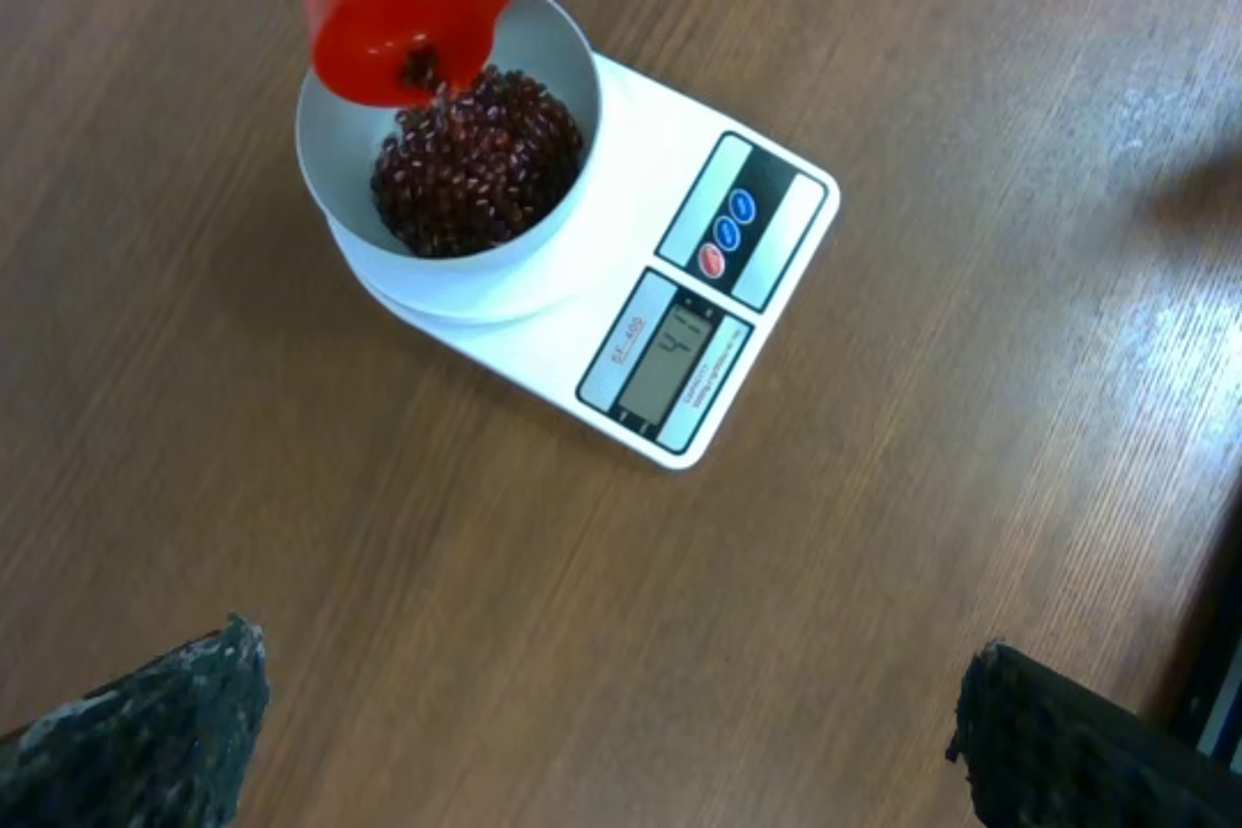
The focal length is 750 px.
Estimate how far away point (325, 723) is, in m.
0.341
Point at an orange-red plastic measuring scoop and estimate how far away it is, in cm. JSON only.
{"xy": [371, 33], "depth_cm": 23.6}
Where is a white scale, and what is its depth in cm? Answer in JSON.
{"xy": [681, 249], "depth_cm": 33.7}
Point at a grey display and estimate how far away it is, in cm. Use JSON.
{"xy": [681, 334], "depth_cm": 33.4}
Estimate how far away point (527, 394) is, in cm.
35.5
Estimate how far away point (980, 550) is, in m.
0.329
